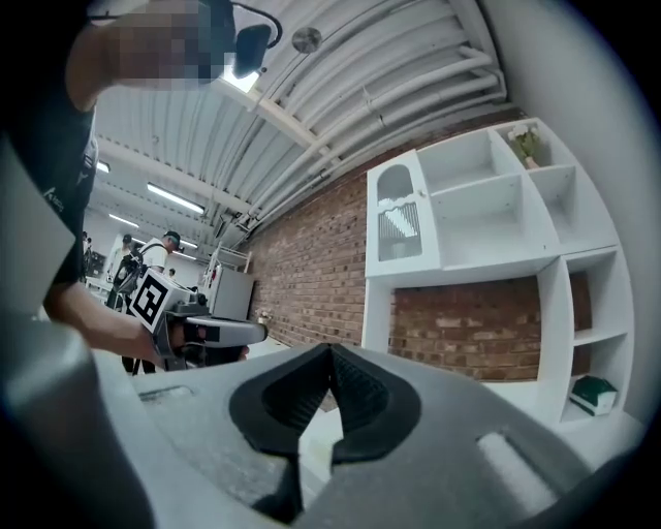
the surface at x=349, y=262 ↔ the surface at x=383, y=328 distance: 0.6m
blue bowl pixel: Not in frame
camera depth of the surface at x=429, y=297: 0.7m
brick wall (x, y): x=310, y=257
